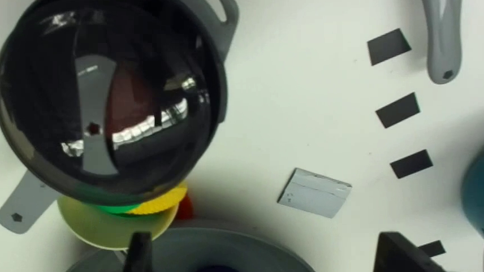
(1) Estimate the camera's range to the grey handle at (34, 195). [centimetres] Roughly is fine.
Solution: About 26cm.
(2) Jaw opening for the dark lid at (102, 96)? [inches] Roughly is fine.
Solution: About 4in.
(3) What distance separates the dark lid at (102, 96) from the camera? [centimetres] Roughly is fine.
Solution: About 20cm.
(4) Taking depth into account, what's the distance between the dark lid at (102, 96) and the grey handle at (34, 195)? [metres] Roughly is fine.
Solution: About 0.10m.
